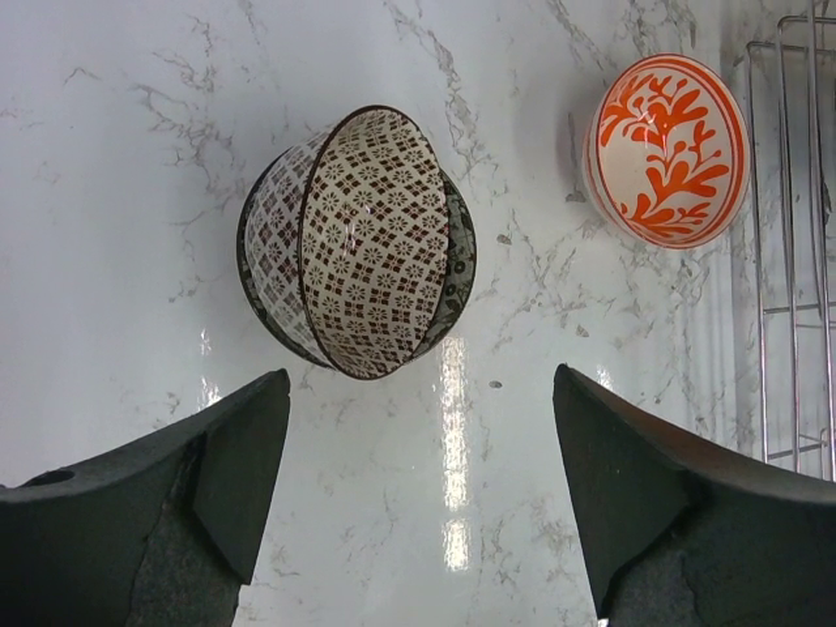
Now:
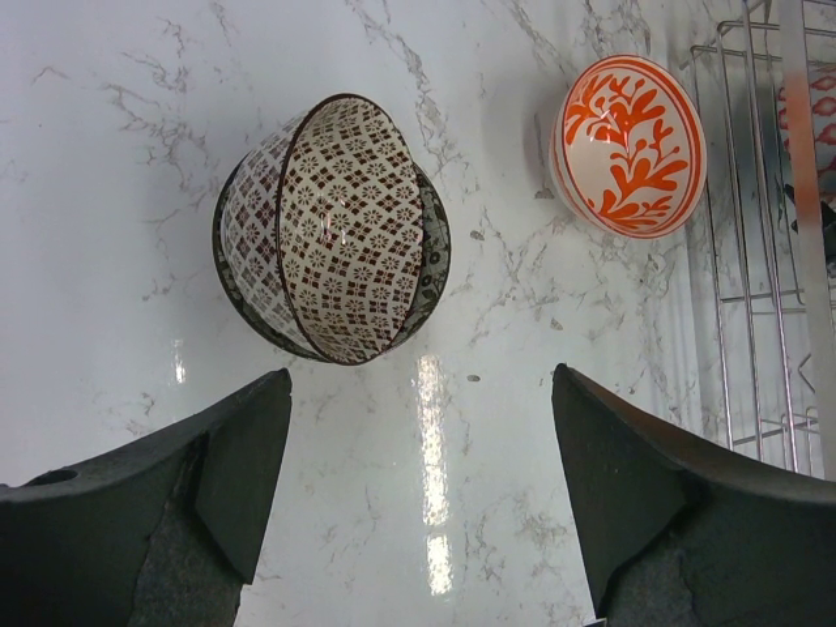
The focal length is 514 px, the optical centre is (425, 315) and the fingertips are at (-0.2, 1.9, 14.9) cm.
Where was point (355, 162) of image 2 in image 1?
[382, 169]
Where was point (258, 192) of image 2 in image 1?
[280, 211]
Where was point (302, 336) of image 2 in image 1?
[322, 354]
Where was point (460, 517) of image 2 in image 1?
[477, 522]
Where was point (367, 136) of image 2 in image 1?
[394, 144]
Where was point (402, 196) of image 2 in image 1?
[429, 203]
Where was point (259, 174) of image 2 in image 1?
[282, 191]
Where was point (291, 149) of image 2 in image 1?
[316, 164]
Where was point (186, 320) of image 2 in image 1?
[210, 322]
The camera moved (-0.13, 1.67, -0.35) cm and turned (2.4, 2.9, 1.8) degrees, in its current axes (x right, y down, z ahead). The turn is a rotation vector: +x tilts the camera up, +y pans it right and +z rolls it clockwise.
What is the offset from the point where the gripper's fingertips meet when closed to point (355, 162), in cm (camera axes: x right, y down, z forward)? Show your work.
Same point in image 1: (382, 169)
Lens distortion: small
Without the rotation = (382, 169) rotated by (-2.4, -2.9, -1.8) degrees = (352, 193)
Disparity in y = 193 − 162 = 31 px
Pixels from centre = 193 − 315 = -122 px
Depth = (focal length × move down − pixels from centre × move ahead) / disparity = (514 × 1.67 − (-122) × (-0.35)) / 31 = (858.38 − 42.7) / 31 = 815.68 / 31 = 26.3 cm
Right of the camera = (x − centre x) × depth / focal length = (355 − 425) × 26.3 / 514 = -3.6 cm
Down from the camera = (y − centre y) × depth / focal length = (162 − 315) × 26.3 / 514 = -7.8 cm
Offset = (right, down, depth) − fingertips = (-3.6, -7.8, 26.3) − (-0.2, 1.9, 14.9) = (-3.4, -9.7, 11.4) cm
If I closed now, would that point be between the fingertips? no
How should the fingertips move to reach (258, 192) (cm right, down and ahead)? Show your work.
Same point in image 1: (280, 211)
Lens distortion: small
Without the rotation = (280, 211) rotated by (-2.4, -2.9, -1.8) degrees = (250, 237)
Disparity in y = 237 − 192 = 45 px
Pixels from centre = 237 − 315 = -78 px
Depth = (focal length × move down − pixels from centre × move ahead) / disparity = (514 × 1.67 − (-78) × (-0.35)) / 45 = (858.38 − 27.3) / 45 = 831.08 / 45 = 18.5 cm
Right of the camera = (x − centre x) × depth / focal length = (258 − 425) × 18.5 / 514 = -6.0 cm
Down from the camera = (y − centre y) × depth / focal length = (192 − 315) × 18.5 / 514 = -4.4 cm
Offset = (right, down, depth) − fingertips = (-6.0, -4.4, 18.5) − (-0.2, 1.9, 14.9) = (-5.8, -6.3, 3.6) cm
If I closed now, would that point be between the fingertips? no
